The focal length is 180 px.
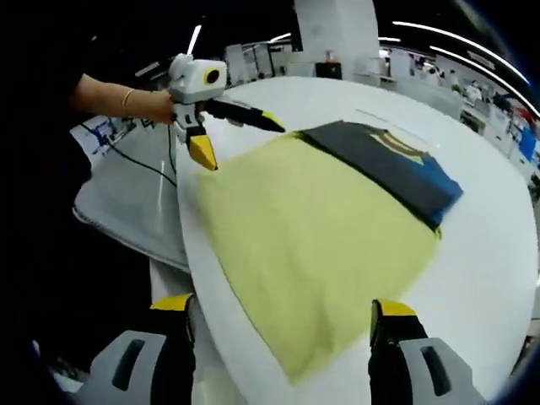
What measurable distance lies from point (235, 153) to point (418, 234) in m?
0.369

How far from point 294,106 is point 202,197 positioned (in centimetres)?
48.8

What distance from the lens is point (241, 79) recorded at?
4.225 meters

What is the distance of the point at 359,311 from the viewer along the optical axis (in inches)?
5.44

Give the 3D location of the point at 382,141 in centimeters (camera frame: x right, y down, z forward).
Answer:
(22.0, -16.3, 31.5)

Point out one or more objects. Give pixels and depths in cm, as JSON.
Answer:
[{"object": "template", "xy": [312, 236], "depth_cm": 20.1}, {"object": "garment", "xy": [388, 164], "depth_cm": 26.1}]

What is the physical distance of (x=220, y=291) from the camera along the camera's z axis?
0.571 feet

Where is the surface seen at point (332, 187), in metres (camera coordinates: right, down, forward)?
(0.075, -0.042, 0.249)

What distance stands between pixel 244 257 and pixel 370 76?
10.023 ft

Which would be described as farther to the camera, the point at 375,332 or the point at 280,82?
the point at 280,82

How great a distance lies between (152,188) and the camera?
0.882 ft

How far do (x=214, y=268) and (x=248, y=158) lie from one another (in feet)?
0.754

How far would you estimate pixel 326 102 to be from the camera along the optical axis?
1.828ft

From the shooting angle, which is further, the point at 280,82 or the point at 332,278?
the point at 280,82

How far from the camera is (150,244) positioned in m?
0.181

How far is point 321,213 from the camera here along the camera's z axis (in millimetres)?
221

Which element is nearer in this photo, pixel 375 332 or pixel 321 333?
pixel 375 332

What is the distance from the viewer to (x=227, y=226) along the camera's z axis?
232 millimetres
